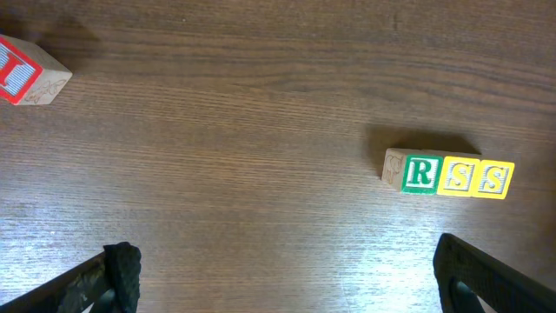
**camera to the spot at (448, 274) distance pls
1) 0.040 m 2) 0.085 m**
2

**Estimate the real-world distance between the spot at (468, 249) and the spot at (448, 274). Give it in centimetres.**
1.1 cm

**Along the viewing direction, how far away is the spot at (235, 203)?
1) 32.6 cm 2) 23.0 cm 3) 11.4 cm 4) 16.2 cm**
2

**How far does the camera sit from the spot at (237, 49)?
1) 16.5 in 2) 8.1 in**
2

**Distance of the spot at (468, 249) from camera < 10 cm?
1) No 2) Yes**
2

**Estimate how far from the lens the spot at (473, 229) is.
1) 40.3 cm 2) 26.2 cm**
2

